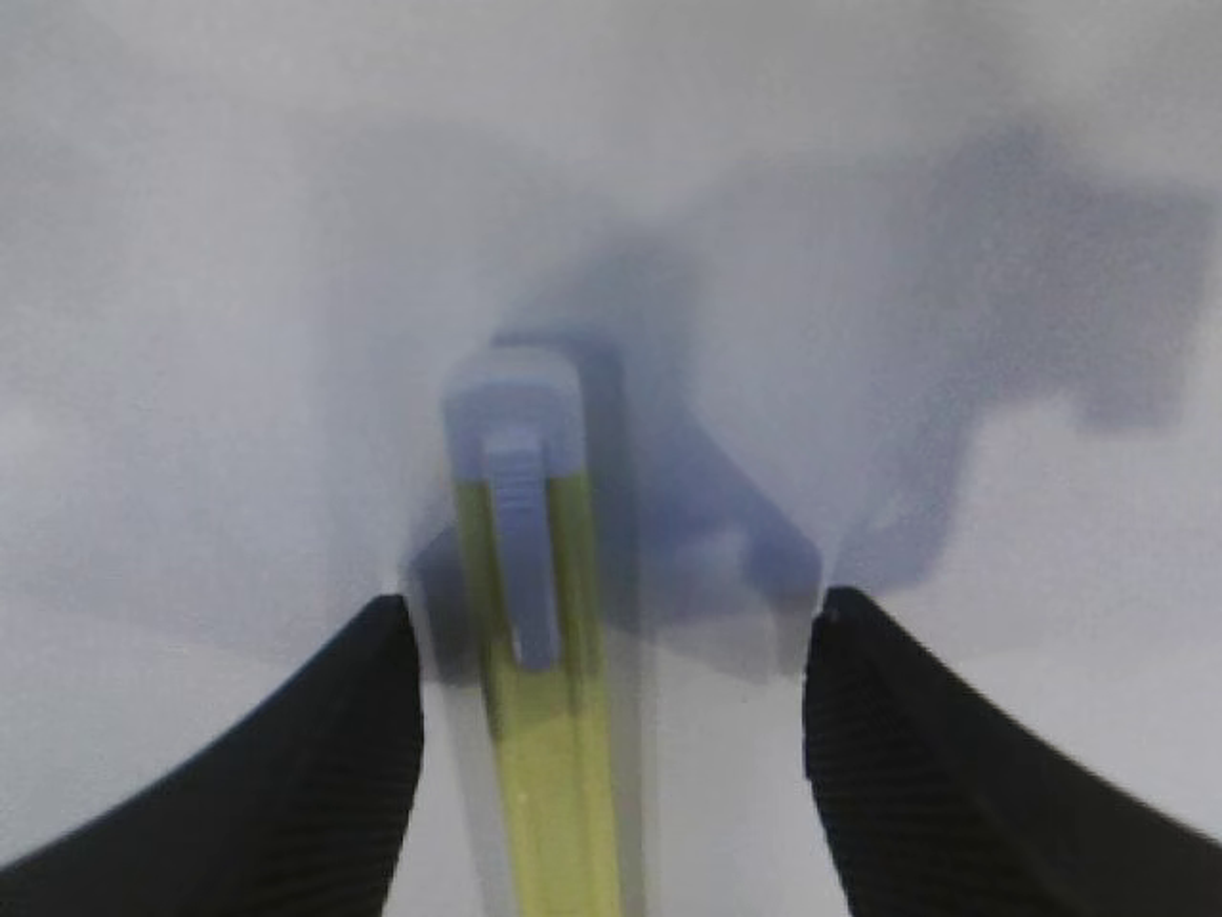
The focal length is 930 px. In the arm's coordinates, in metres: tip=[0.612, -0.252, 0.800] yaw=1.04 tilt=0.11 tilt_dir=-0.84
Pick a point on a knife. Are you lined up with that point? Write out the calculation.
Knife: pixel (554, 765)
Going straight down, the gripper lands at: (605, 618)
Offset right in the image ≈ -0.006 m
Offset up in the image ≈ -0.015 m
Image right, in the arm's axes = (cos(yaw), sin(yaw)) = (cos(1.04), sin(1.04)) = (0.506, 0.862)
Image up, in the arm's axes = (-sin(yaw), cos(yaw)) = (-0.862, 0.506)
Move = offset right × image right + offset up × image up = -0.006 × (0.506, 0.862) + (-0.015) × (-0.862, 0.506) = (0.010, -0.013) m
New position = tip + move = (0.612, -0.252) + (0.010, -0.013) = (0.622, -0.265) m
Distance to move = √(0.010² + (-0.013)²) = 0.016 m
Lined up (within 0.02 m)? 0.016 < 0.02, so yes
